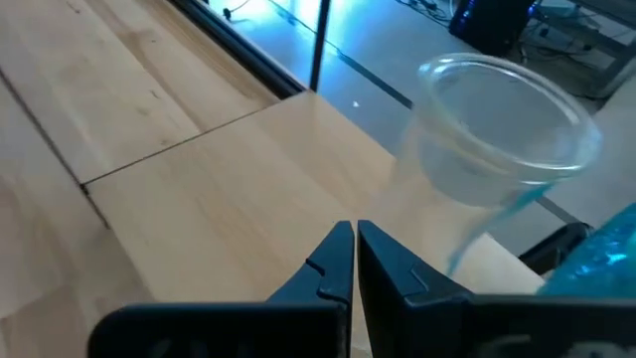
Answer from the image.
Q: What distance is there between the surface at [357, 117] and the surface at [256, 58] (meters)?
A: My estimate is 1.363 metres.
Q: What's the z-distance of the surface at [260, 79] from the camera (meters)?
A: I'd say 0.376 metres.
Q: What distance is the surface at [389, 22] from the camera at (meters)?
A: Roughly 2.510 metres.
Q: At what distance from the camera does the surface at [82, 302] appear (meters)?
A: Depth: 0.204 metres.
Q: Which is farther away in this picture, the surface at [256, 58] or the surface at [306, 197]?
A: It's the surface at [256, 58].
